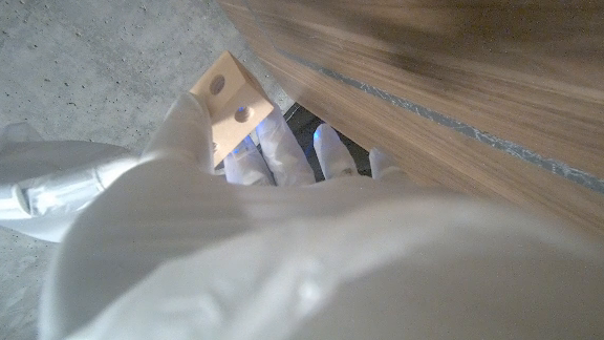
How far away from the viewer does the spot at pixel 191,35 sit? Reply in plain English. It's 60.8 cm away.
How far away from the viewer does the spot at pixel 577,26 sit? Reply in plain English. It's 11.1 cm away.
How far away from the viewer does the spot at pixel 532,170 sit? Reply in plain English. It's 20.4 cm away.
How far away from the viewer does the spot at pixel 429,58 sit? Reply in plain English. It's 19.5 cm away.
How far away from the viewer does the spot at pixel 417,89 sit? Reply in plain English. It's 23.9 cm away.
